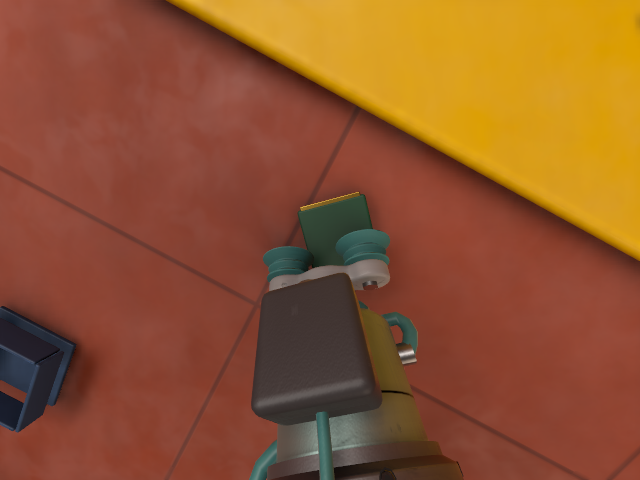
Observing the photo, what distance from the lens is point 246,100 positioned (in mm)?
149

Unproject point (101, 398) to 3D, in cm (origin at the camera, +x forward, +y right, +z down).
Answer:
(19.9, -18.9, 13.7)

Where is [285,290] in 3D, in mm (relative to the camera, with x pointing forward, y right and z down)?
(77, -12, 17)

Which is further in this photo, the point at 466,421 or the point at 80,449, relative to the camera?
the point at 80,449

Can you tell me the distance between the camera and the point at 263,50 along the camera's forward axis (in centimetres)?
13.0

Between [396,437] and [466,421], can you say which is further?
[466,421]

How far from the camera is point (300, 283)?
0.08m

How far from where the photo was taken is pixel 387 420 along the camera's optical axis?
0.219 ft

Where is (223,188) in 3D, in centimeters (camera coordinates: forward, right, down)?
(16.0, -6.7, -3.6)

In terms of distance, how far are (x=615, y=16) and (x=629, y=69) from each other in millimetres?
26

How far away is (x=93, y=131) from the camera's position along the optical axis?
0.525ft

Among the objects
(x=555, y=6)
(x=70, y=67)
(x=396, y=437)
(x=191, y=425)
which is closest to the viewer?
(x=396, y=437)

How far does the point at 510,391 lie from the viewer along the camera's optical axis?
0.17 metres

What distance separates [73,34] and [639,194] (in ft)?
1.16

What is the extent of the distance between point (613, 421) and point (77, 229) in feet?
1.38

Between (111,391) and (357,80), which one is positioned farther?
(111,391)

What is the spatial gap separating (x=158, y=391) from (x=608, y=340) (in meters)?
0.34

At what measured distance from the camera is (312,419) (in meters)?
0.06

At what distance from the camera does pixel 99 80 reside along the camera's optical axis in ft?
0.51

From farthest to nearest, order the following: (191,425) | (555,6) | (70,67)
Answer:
1. (191,425)
2. (70,67)
3. (555,6)

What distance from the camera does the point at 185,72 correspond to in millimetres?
149

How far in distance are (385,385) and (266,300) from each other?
0.05 metres

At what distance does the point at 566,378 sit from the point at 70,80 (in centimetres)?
40.3
